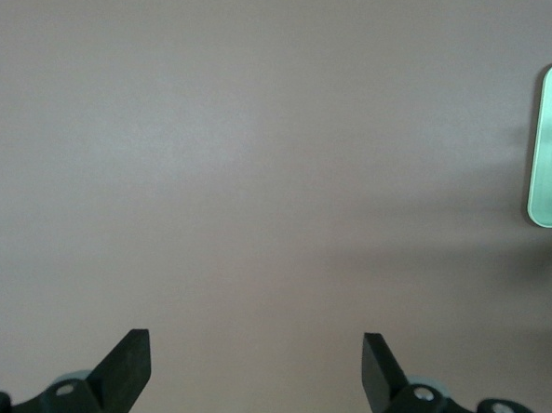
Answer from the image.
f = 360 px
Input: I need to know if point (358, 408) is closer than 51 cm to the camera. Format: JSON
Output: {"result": false}
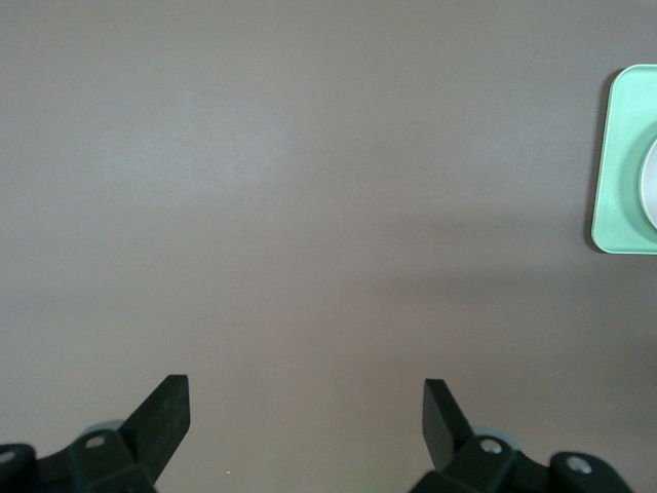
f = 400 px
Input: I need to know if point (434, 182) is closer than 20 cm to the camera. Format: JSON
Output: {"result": false}
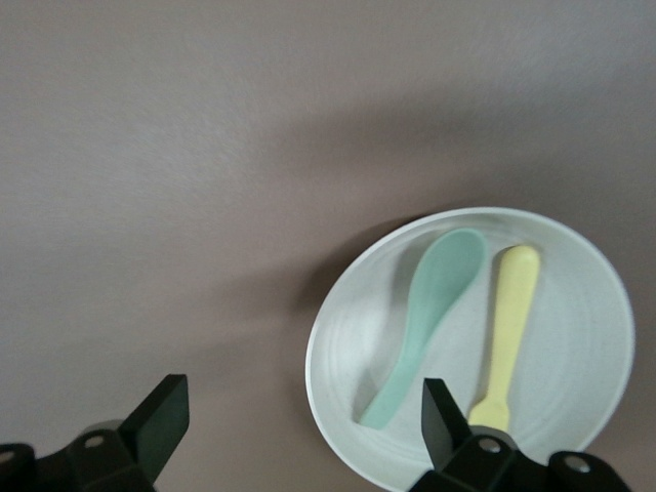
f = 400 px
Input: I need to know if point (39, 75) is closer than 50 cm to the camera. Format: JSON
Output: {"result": true}
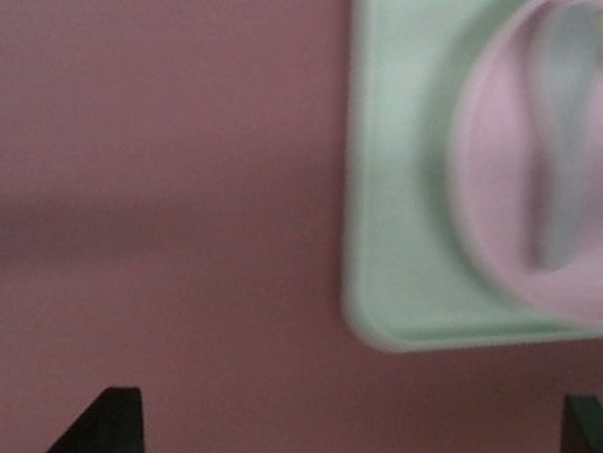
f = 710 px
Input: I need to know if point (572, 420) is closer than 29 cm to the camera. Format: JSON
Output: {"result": true}
